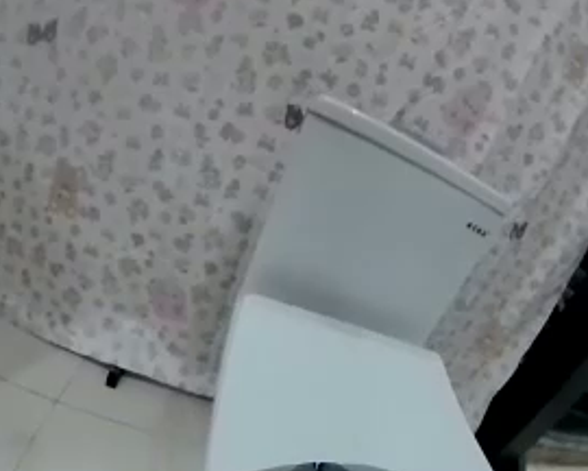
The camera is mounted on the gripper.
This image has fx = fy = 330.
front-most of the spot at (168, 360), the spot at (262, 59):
the spot at (262, 59)
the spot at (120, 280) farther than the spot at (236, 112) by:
10.3 cm
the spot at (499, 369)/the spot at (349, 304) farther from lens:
the spot at (499, 369)
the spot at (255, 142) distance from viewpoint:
66.5 cm
